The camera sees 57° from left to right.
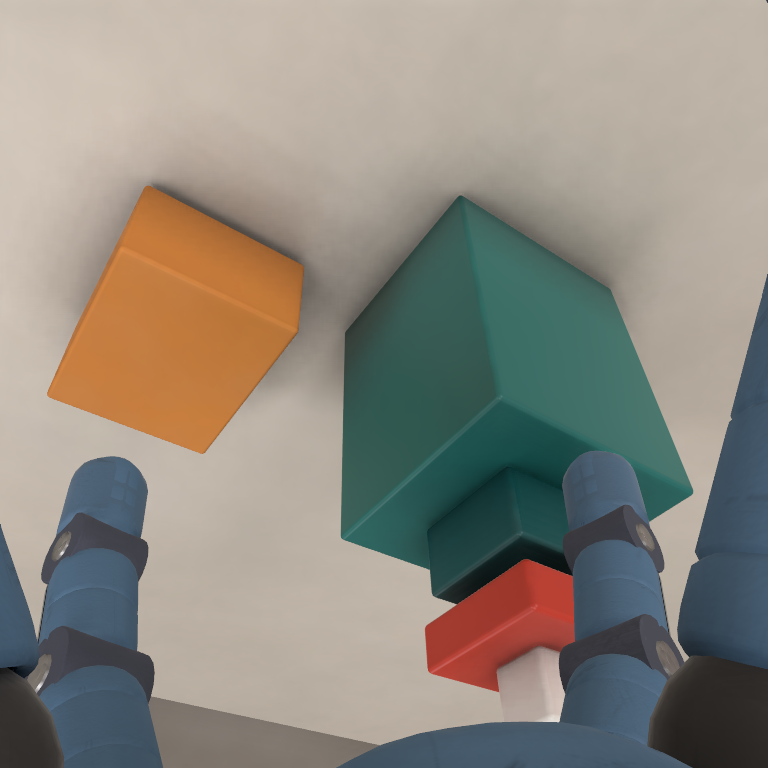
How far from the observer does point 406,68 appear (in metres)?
0.286

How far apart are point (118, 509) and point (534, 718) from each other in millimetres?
142

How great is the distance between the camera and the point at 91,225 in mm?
333

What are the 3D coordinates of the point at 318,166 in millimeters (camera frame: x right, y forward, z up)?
(-29, 315, 96)

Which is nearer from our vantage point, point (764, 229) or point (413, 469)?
point (413, 469)

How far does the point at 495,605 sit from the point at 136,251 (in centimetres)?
18.9

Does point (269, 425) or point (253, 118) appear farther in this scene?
point (269, 425)

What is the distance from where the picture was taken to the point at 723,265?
0.358m

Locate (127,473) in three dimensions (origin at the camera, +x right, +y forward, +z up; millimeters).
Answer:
(-62, 171, -22)

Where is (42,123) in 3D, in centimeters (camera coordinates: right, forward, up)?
(-14.3, 29.8, 10.9)

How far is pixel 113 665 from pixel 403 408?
6.88 inches

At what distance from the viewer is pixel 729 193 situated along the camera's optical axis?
33.0cm

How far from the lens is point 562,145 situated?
31.1 cm

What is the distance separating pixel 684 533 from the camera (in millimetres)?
529

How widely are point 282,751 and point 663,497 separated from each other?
1656 millimetres

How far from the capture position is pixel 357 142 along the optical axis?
30.7cm

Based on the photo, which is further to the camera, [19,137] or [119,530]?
[19,137]

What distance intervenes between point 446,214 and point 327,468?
0.201 metres

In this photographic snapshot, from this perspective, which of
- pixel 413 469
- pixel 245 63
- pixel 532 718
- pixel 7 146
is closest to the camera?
pixel 532 718

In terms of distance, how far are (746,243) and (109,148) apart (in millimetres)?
300

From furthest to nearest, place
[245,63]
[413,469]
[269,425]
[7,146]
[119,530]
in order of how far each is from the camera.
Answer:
[269,425]
[7,146]
[245,63]
[413,469]
[119,530]

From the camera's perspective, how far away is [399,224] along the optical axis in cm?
33.7

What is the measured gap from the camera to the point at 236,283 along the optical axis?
305 mm
